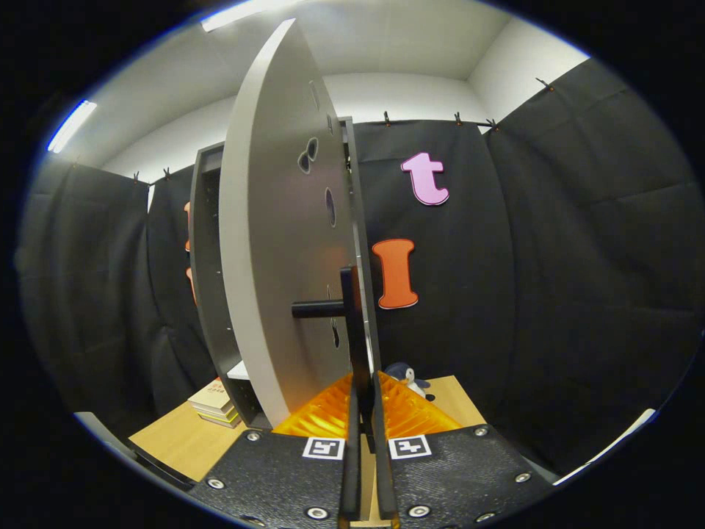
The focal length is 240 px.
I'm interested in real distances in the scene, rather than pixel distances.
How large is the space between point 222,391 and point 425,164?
1206mm

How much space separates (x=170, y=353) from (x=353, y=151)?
129.6 cm

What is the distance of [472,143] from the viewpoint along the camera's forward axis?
0.787m

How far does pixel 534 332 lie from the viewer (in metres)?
0.718

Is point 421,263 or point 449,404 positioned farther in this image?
point 421,263

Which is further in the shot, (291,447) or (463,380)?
(463,380)

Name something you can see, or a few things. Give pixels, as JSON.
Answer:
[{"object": "open door", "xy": [275, 250]}, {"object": "wooden table", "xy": [179, 441]}]

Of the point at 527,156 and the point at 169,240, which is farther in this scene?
the point at 169,240

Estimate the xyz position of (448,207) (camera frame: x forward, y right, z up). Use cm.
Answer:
(82.1, 35.2, 24.5)

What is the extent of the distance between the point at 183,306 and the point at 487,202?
1408 mm

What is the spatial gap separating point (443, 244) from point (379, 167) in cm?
41.2

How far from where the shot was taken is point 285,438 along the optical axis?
59 millimetres

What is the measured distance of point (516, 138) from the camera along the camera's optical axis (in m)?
0.726

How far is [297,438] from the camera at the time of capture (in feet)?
0.198

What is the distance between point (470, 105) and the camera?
863 millimetres

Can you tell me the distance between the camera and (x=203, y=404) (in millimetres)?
530

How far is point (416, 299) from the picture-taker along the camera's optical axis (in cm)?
83.4

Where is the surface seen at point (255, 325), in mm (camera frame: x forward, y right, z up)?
(91, -40, -28)
